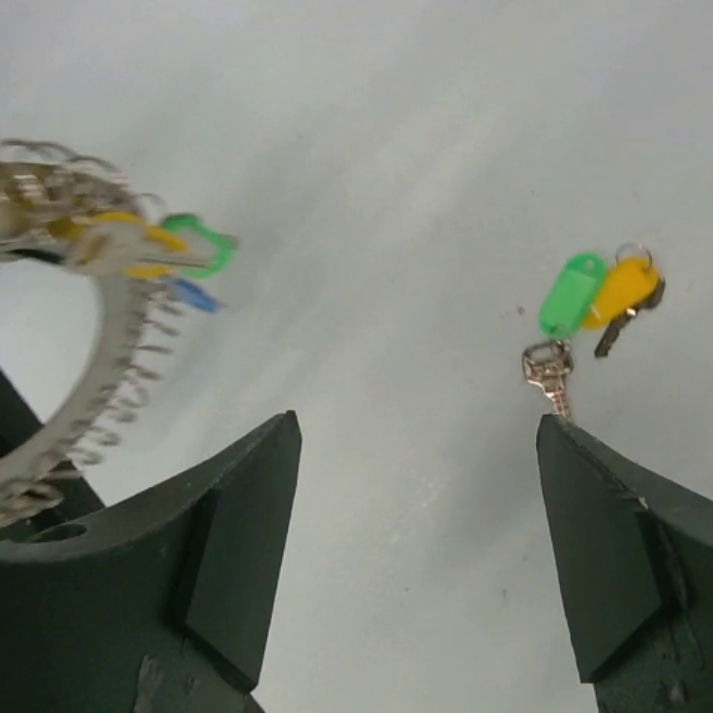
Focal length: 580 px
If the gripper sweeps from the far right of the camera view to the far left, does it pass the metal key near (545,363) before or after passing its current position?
Before

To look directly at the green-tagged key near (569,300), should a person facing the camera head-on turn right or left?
Left

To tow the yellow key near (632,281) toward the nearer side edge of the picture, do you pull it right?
Yes

